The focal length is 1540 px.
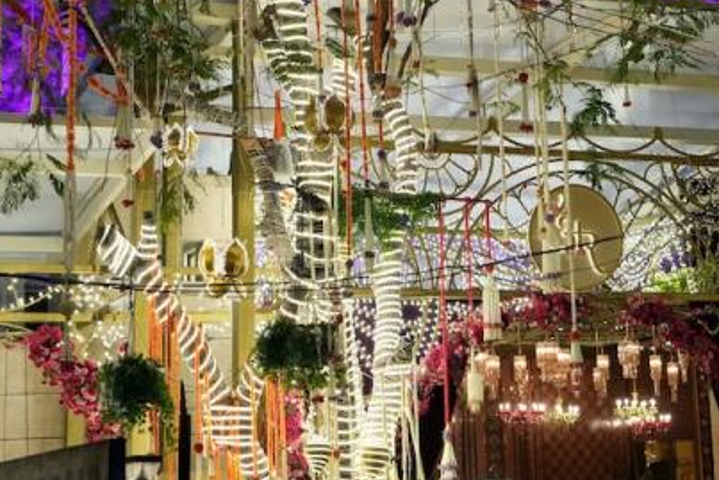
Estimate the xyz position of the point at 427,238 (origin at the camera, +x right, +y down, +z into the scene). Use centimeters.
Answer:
(71, -2, 1631)

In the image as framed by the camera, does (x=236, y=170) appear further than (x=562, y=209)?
Yes

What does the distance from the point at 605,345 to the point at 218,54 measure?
7.11m

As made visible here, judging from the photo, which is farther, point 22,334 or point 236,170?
point 22,334

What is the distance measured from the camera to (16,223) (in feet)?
54.1

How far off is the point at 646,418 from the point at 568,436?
292 centimetres

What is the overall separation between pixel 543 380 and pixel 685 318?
2.16 meters

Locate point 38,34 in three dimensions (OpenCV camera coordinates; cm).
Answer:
(-186, -120, 922)

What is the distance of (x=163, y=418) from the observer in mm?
13137

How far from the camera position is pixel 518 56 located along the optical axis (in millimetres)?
12958

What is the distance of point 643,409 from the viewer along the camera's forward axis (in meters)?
19.0

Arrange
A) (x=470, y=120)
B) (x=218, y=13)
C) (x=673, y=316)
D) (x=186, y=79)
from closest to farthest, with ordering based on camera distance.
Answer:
(x=186, y=79)
(x=218, y=13)
(x=470, y=120)
(x=673, y=316)

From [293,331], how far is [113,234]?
4.69ft

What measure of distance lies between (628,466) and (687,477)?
2.78 feet

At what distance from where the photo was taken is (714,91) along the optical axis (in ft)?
45.5

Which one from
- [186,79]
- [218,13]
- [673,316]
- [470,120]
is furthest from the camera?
[673,316]

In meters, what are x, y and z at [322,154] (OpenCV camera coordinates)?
(-0.26, -0.59, 10.75)

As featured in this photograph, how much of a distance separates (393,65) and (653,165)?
4.42m

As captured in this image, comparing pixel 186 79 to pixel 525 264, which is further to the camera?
pixel 525 264

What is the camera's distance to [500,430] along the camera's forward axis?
20659 millimetres

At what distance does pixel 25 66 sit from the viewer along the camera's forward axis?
1093cm

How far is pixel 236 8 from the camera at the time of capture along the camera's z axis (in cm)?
1155

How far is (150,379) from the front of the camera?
11.3 meters
